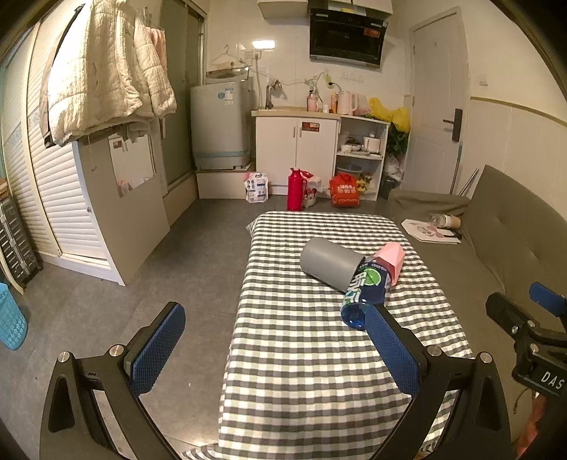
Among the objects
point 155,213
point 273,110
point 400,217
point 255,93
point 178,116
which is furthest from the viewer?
point 255,93

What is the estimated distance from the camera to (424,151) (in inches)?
58.94

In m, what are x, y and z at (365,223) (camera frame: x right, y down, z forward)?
(0.252, -0.052, 0.572)

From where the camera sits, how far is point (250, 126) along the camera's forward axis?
1802 mm

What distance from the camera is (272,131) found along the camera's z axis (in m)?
1.722

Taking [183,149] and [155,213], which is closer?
[155,213]

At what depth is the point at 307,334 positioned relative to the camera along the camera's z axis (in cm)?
29.7

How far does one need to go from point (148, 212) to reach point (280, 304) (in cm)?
123.5

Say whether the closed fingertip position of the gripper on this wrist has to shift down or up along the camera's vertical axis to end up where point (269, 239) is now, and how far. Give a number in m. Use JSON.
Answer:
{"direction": "up", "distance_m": 0.041}

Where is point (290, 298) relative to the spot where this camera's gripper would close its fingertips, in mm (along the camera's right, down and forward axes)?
(25, 61, 226)

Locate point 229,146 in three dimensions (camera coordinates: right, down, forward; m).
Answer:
(-0.399, -0.823, 1.720)

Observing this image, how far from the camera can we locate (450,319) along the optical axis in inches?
11.35

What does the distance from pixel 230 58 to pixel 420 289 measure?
2.486 metres

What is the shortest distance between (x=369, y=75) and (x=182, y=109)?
1848 millimetres

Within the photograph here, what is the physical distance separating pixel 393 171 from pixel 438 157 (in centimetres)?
71.3

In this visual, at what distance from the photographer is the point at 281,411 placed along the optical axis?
0.201 meters

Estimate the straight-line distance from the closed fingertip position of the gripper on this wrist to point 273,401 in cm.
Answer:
17.9

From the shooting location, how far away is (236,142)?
1701 mm

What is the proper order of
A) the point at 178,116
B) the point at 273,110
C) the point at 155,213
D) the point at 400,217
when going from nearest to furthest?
the point at 400,217 → the point at 155,213 → the point at 178,116 → the point at 273,110

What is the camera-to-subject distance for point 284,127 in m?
1.693

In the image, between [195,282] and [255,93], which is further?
[255,93]

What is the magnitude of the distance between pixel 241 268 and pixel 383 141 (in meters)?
1.740

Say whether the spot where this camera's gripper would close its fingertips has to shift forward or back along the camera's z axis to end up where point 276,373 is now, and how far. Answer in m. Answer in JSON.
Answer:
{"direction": "forward", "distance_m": 0.116}

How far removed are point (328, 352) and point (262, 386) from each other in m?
0.102

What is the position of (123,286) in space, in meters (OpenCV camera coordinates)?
(-0.866, 0.254, 1.003)

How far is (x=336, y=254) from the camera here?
351mm
